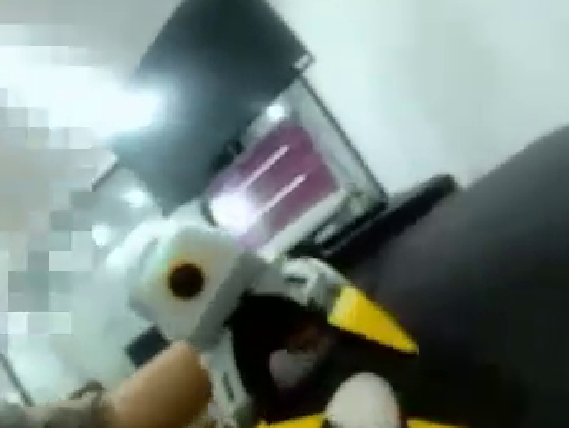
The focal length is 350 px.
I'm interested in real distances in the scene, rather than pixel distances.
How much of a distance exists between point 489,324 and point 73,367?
3455 millimetres

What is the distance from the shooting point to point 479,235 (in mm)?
309

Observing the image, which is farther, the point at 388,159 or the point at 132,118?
the point at 388,159

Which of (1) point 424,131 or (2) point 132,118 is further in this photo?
(1) point 424,131

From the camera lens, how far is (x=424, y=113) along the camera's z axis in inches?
41.77

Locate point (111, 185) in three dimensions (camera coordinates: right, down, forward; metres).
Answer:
(-1.592, -0.293, 2.916)

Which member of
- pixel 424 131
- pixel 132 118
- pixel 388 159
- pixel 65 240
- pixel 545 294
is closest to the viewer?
pixel 545 294

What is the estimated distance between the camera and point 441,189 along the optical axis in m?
1.22

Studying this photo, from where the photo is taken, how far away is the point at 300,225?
2.455ft

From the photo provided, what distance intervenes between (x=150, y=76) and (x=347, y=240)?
86.3cm

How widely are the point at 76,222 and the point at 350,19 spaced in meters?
2.91

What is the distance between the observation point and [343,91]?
1.58 m

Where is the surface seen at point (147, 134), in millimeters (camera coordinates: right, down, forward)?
(-386, -223, 907)

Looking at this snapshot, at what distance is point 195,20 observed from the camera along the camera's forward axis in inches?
27.57

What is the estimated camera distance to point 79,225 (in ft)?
9.46

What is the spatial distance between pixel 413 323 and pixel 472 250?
103mm

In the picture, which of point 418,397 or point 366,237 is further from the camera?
point 366,237

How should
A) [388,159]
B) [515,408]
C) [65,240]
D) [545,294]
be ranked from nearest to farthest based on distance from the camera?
1. [515,408]
2. [545,294]
3. [388,159]
4. [65,240]

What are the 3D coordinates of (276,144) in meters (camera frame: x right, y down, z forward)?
(-0.022, -0.154, 0.774)

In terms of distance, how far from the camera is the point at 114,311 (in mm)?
2703

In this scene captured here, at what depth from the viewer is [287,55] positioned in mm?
624

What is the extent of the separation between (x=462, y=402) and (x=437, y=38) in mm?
897

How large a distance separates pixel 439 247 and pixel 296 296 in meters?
0.25
